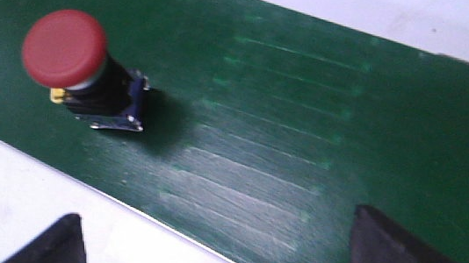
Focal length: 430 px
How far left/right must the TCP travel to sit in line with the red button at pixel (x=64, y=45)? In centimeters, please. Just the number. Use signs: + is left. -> 7
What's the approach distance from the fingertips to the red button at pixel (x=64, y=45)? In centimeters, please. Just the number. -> 9
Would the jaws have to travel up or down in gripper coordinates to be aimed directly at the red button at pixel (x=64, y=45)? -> up
